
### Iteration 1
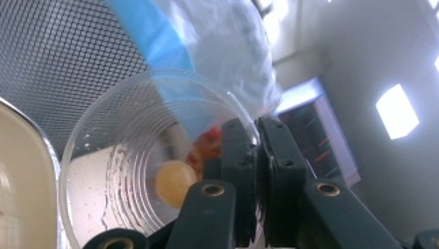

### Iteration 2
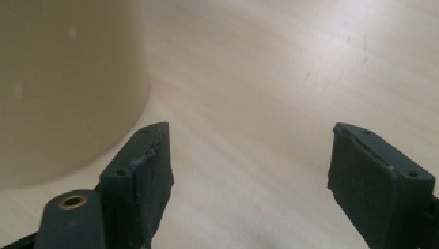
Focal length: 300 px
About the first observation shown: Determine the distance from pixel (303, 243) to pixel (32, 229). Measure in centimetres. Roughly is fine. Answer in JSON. {"estimate_cm": 17}
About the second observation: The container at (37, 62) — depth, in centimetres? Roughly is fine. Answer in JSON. {"estimate_cm": 12}
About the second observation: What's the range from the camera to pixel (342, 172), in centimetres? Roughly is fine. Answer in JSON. {"estimate_cm": 9}
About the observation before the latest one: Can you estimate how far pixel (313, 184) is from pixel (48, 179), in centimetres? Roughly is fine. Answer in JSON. {"estimate_cm": 16}
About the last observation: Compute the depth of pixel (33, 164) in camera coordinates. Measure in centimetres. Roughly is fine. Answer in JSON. {"estimate_cm": 15}
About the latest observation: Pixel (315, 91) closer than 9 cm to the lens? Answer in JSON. {"estimate": false}
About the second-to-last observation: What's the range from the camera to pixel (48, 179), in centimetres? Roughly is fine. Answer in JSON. {"estimate_cm": 17}
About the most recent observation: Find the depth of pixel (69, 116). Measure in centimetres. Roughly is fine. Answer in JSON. {"estimate_cm": 14}
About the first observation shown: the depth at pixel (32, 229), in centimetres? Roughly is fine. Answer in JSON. {"estimate_cm": 17}
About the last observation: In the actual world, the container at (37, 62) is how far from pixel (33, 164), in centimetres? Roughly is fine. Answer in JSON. {"estimate_cm": 6}
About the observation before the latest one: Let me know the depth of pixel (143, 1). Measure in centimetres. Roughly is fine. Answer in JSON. {"estimate_cm": 13}
